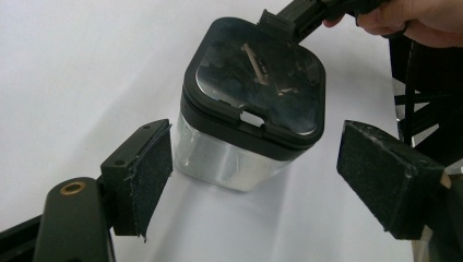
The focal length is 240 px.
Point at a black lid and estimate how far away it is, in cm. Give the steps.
Location: (252, 99)
Edge pixels: (190, 63), (323, 116)
Span in pixels = sqrt((323 - 190)**2 + (116 - 63)**2) = 143 px
Real span ~ 7.0 cm
Distance from the camera = focal length * real span / span in pixels = 240 * 7.0 / 143 = 11.7 cm
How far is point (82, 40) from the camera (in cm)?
20.7
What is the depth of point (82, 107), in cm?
17.8
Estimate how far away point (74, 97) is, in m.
0.180
